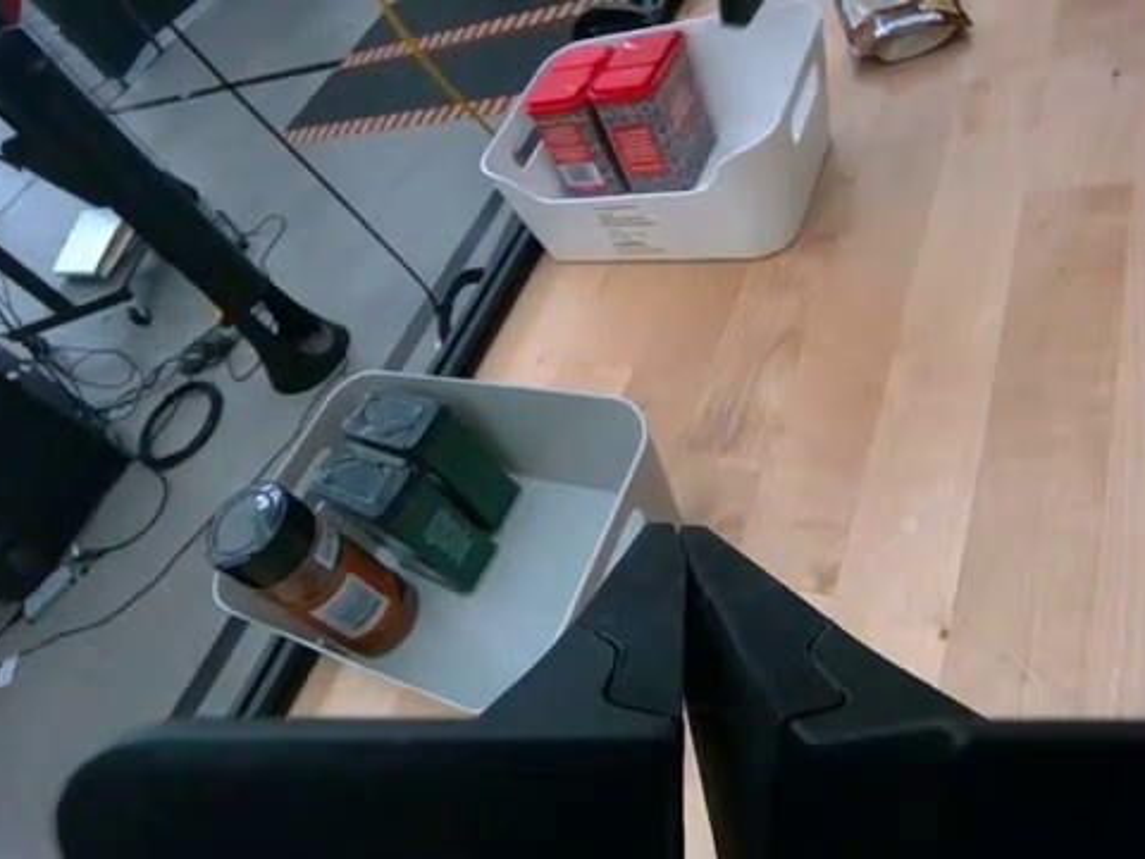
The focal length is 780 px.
Q1. With col = int(2 * x / width), which index would the jar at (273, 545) get, column 1 or column 0?
[a] column 1
[b] column 0
A1. [b]

Q2. With pixel x increasing to the right, is the jar's x-coordinate minus the image centre's x negative or positive?
[a] negative
[b] positive
A2. [a]

